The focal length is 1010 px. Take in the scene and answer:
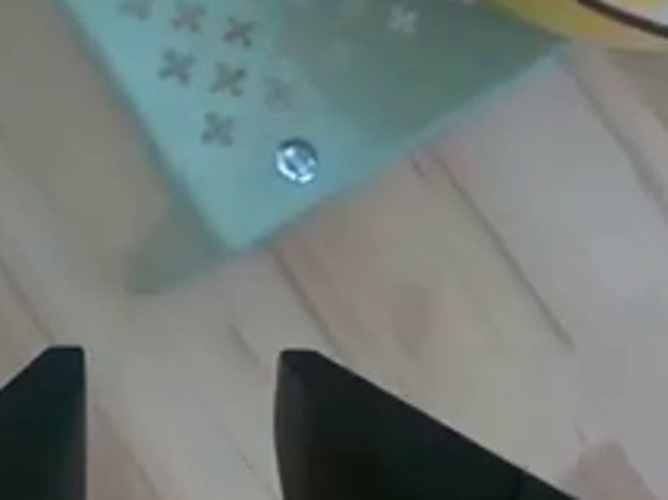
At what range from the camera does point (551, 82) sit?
0.392 meters

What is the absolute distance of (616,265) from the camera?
38.9 centimetres

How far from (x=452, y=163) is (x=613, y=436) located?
0.352ft

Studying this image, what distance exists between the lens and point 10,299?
0.317 metres

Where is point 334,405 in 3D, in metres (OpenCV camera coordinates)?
(-0.001, 0.014, 0.093)

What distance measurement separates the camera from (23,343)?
1.038ft

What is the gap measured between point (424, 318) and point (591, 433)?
0.226 feet

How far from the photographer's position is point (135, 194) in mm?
336

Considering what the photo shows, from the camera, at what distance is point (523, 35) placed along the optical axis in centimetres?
23.1

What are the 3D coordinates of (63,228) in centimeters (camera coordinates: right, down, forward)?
(-9.0, -0.7, 32.6)

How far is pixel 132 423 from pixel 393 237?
11.1 cm

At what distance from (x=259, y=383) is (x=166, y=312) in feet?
0.126

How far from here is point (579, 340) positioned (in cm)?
37.9

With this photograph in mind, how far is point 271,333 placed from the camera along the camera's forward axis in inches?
13.43

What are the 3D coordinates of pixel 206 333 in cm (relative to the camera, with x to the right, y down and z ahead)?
(-4.3, 2.8, 33.5)

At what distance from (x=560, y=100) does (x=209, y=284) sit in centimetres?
14.7

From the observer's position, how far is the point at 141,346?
1.076 feet

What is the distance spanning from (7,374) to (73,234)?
0.167 ft
